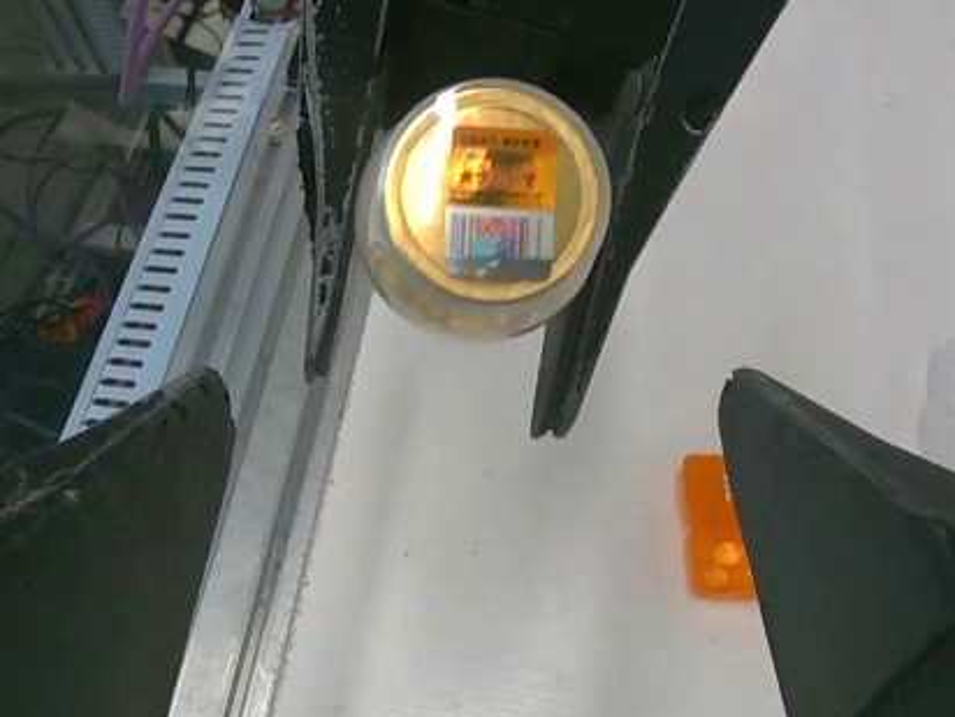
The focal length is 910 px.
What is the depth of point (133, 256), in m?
0.472
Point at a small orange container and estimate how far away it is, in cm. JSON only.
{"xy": [715, 523], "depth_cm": 37.3}
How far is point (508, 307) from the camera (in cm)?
15.1
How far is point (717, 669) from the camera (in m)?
0.363
